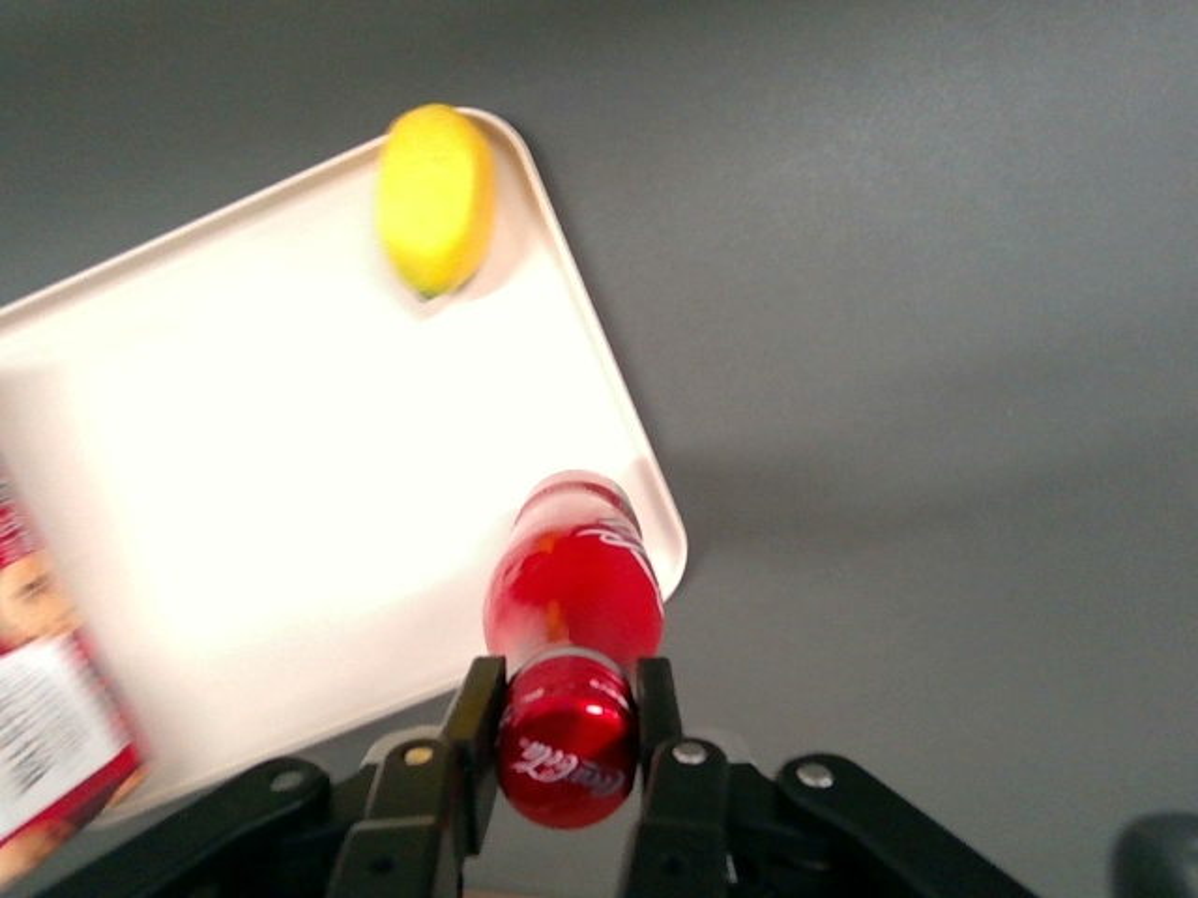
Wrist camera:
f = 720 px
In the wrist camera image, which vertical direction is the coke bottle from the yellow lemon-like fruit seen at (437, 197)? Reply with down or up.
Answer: down
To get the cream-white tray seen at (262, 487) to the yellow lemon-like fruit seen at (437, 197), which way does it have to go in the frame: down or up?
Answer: up
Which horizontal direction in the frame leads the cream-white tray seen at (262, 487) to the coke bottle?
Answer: right
